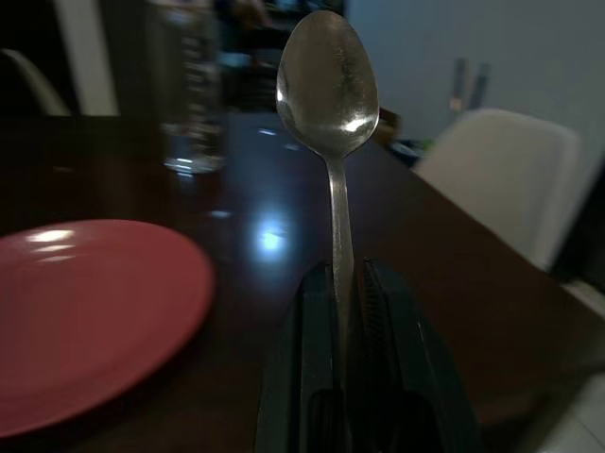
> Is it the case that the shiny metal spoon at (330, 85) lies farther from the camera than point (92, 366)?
No.
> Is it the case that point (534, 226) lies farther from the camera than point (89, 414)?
Yes.
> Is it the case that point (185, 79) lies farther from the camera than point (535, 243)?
No.
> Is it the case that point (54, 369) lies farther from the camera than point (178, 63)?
No.
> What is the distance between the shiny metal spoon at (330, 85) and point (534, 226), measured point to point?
The shiny metal spoon at (330, 85) and point (534, 226) are 64.9 centimetres apart.
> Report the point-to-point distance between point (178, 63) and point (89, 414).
The vector from point (178, 63) to point (89, 414) has a length of 38.0 centimetres.
